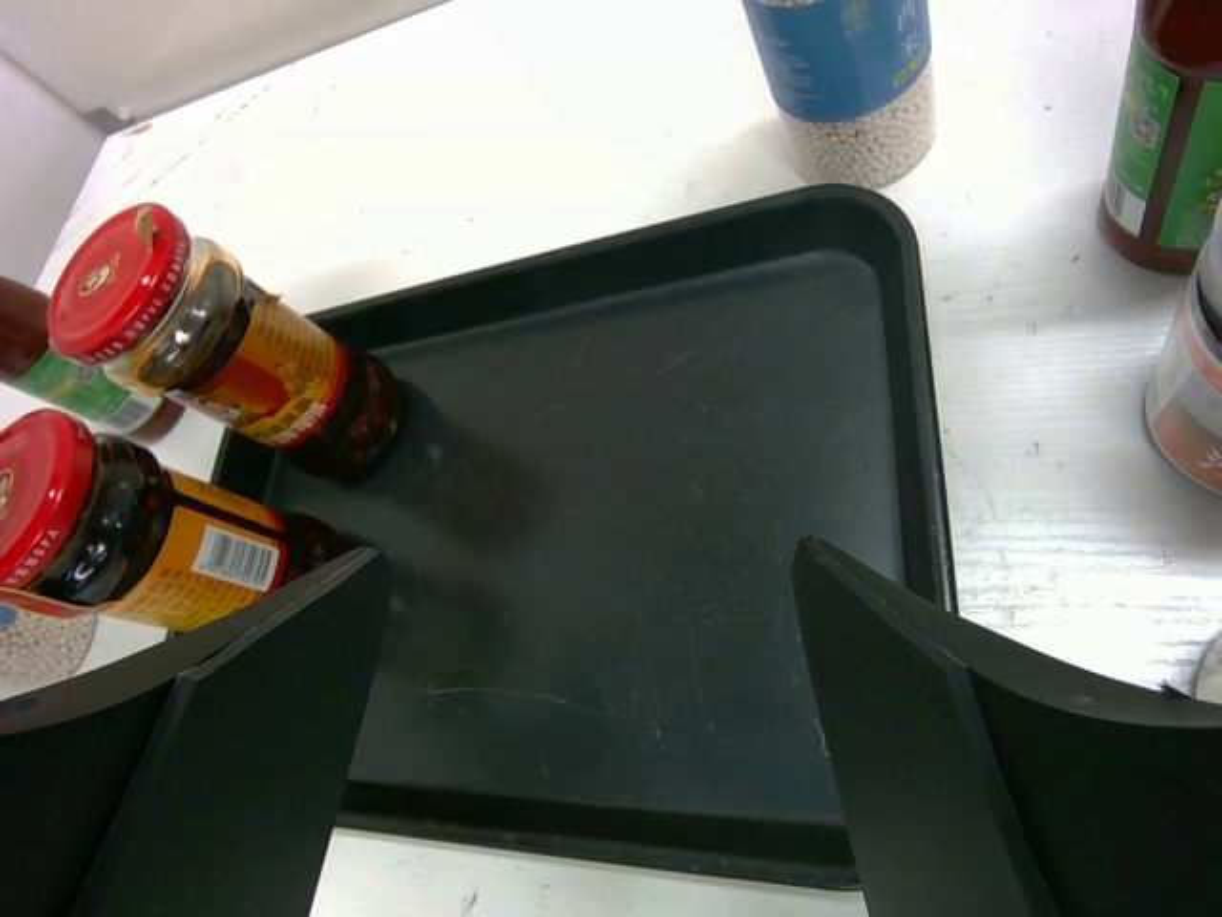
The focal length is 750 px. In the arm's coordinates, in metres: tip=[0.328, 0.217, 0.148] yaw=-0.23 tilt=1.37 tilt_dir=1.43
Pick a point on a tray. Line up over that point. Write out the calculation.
Tray: pixel (669, 497)
Going straight down, the gripper lands at: (766, 678)
Gap right in the image ≈ -0.029 m
Gap up in the image ≈ 0.071 m
Image right, in the arm's axes = (cos(yaw), sin(yaw)) = (cos(-0.23), sin(-0.23)) = (0.974, -0.228)
Image up, in the arm's axes = (-sin(yaw), cos(yaw)) = (0.228, 0.974)
Move = gap right × image right + gap up × image up = -0.029 × (0.974, -0.228) + 0.071 × (0.228, 0.974) = (-0.012, 0.076) m
Target = tip + move = (0.328, 0.217) + (-0.012, 0.076) = (0.316, 0.293) m
Distance to move = √((-0.012)² + 0.076²) = 0.077 m
Already lined up (within 0.02 m)? 0.077 ≥ 0.02, so no
